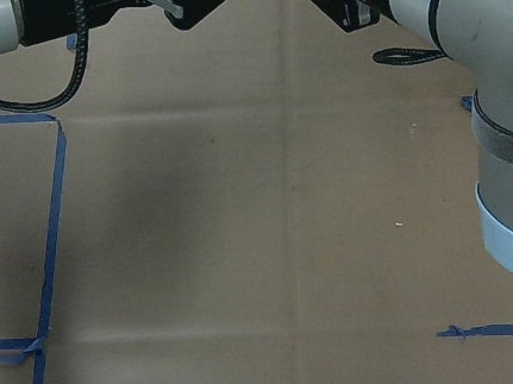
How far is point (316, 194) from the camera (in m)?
0.840
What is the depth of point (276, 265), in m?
0.816
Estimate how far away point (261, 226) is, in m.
0.832
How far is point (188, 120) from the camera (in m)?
0.883
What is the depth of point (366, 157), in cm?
86.0
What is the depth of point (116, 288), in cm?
81.3
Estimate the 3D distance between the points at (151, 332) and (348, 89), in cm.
32.1
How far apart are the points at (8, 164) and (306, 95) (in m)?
0.322
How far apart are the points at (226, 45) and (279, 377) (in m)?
0.358
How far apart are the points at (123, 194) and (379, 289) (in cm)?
27.7
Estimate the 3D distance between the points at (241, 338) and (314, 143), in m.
0.212
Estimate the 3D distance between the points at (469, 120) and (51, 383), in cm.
48.8
